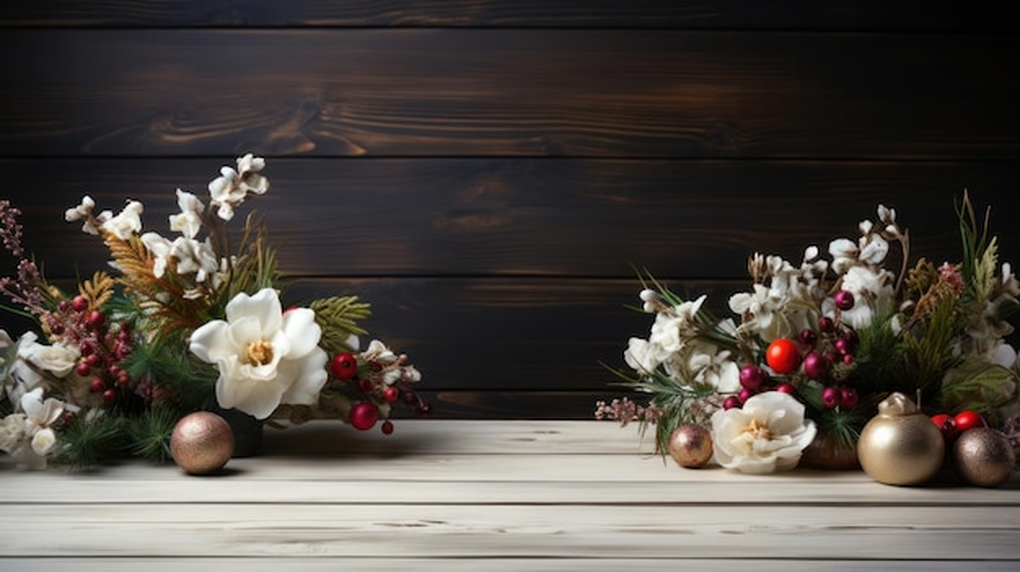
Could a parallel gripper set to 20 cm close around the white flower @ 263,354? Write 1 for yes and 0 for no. 1
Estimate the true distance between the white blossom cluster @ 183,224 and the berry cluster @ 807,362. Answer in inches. 20.4 in
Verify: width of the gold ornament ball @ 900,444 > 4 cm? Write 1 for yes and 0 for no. 1
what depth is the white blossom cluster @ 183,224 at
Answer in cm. 139.4 cm
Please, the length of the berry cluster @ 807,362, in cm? 12.0 cm
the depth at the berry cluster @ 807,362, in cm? 137.6 cm
